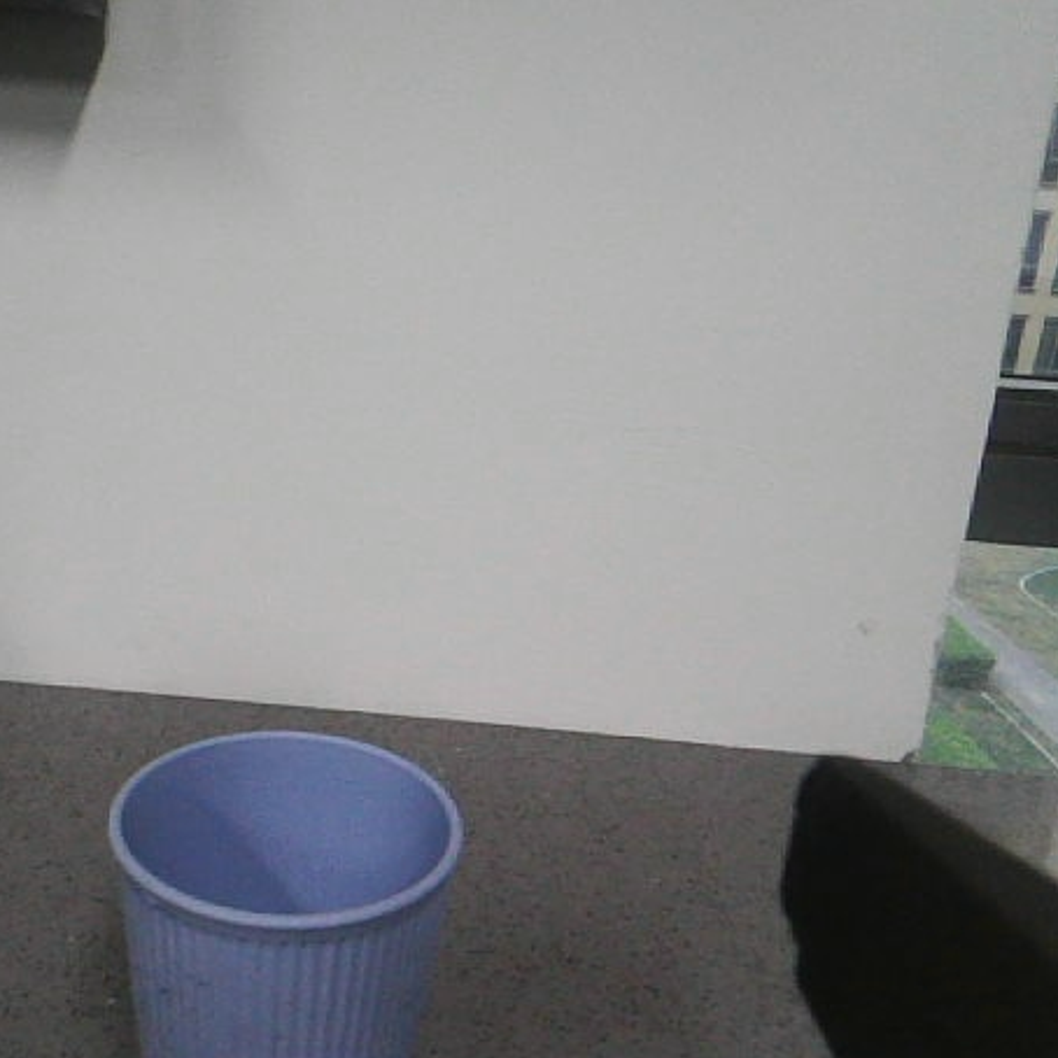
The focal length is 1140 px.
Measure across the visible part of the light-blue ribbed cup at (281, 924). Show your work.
Physical size ≈ 7.1 cm
Endpoints: (124, 924), (441, 924)
Apparent size = 441 - 124 = 317 px
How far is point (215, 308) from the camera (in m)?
0.52
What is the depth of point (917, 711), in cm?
54.6
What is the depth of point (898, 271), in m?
0.48
